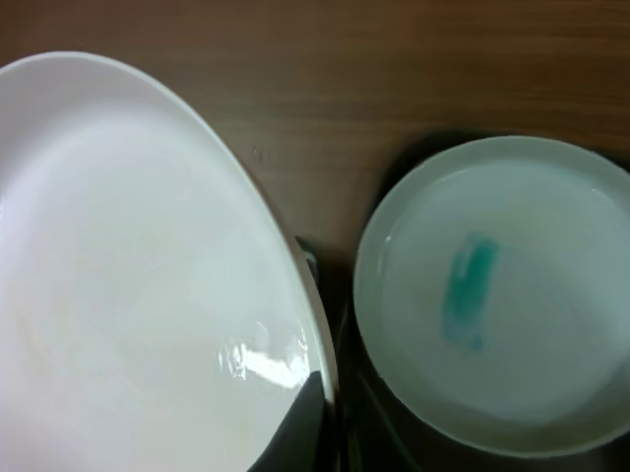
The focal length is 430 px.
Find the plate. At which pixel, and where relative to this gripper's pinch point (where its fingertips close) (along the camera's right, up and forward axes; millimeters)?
(104,274), offset (-68, 23, 36)

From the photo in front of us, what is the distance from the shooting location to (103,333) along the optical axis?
0.135m

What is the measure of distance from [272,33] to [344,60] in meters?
0.068

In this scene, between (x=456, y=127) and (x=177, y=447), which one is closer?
(x=177, y=447)

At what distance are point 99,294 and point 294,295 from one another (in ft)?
0.218

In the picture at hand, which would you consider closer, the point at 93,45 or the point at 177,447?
the point at 177,447

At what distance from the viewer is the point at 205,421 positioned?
124mm

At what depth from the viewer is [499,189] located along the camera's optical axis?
267 mm

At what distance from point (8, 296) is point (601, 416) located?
292 millimetres

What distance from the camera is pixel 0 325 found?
0.499 feet

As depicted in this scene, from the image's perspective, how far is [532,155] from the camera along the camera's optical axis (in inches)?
10.23

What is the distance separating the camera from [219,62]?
0.351 metres

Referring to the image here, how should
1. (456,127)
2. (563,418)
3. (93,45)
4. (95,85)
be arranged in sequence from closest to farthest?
(95,85) < (563,418) < (456,127) < (93,45)

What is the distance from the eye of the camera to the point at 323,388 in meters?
0.082

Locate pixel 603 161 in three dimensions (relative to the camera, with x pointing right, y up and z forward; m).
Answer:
(0.172, 0.044, 0.243)

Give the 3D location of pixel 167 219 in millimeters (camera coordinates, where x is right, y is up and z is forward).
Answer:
(-40, 4, 117)

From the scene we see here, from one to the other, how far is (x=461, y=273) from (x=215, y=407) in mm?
193

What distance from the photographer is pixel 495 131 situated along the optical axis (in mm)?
280
